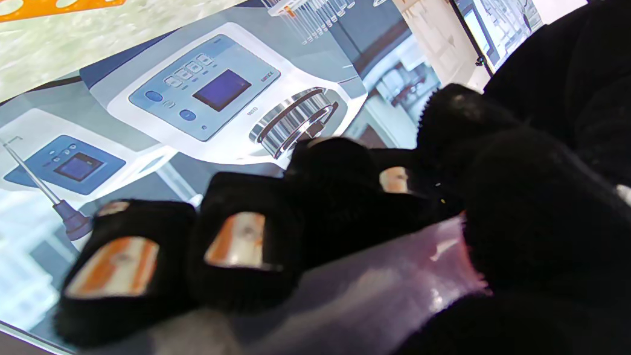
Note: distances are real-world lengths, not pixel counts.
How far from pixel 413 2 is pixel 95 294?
8.730 ft

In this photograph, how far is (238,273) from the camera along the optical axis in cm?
6.1

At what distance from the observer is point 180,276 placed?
0.065 meters

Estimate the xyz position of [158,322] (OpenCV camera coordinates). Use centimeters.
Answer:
(-3.0, 2.7, 6.1)

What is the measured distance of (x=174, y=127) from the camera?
0.632m

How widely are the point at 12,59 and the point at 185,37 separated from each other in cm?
44.3

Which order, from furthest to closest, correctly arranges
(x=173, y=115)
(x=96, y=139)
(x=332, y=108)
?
(x=332, y=108)
(x=173, y=115)
(x=96, y=139)

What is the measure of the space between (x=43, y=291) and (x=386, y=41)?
1.194 m

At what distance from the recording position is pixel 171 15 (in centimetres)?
45.8

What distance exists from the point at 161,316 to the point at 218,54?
0.785 metres

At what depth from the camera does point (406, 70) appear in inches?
49.15

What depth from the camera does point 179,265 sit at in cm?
6.6

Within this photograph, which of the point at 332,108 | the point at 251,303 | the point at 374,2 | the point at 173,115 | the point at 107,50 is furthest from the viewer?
the point at 374,2

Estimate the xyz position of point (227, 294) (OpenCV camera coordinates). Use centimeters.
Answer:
(-1.7, 2.2, 6.1)

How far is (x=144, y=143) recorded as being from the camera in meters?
0.589

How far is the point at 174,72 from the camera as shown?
0.666m

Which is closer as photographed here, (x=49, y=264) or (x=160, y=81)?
(x=49, y=264)

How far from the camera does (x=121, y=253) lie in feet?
0.209

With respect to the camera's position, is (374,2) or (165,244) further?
(374,2)

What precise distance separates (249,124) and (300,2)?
52.2 centimetres

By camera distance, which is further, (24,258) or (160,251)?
(24,258)

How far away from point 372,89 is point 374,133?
19.0 centimetres

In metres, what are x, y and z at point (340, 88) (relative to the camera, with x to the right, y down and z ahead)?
(0.077, -0.277, 1.024)
